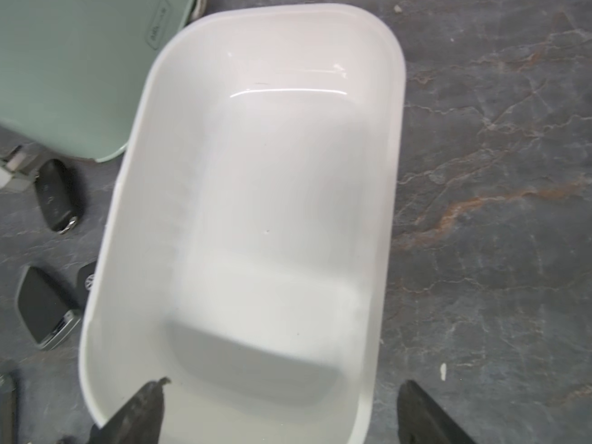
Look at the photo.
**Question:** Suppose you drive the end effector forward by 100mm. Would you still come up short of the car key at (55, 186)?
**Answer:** Yes

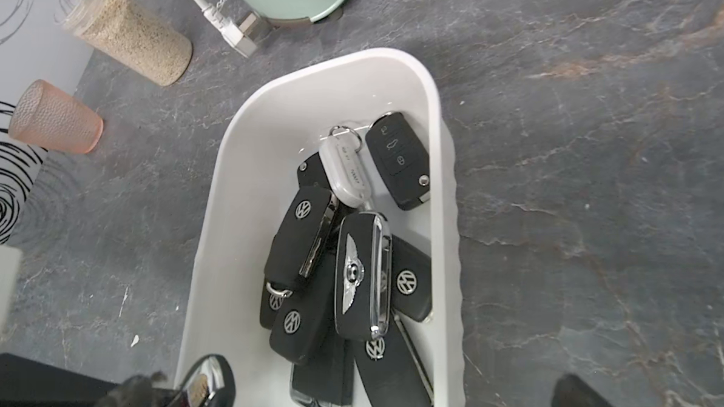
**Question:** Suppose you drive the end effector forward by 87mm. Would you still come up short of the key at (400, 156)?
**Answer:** Yes

